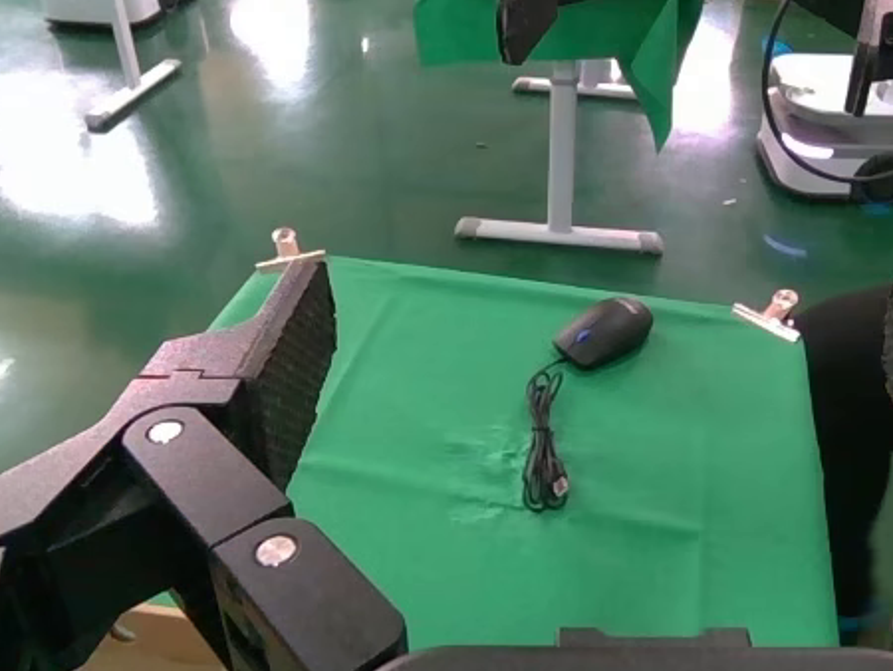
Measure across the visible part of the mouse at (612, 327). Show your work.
Actual span ≈ 9.7 cm
Edge pixels: (564, 360), (645, 306)
Span in the image = √((645 − 564)² + (360 − 306)²) = 97 px
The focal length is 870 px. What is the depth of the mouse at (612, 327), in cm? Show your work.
Distance = focal length × actual span / span in the image = 870 × 9.7 / 97 = 87.0 cm
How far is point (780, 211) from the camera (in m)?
2.363
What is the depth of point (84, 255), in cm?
210.0
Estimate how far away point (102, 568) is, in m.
0.099
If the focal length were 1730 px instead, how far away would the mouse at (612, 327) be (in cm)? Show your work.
Distance = focal length × actual span / span in the image = 1730 × 9.7 / 97 = 173.0 cm
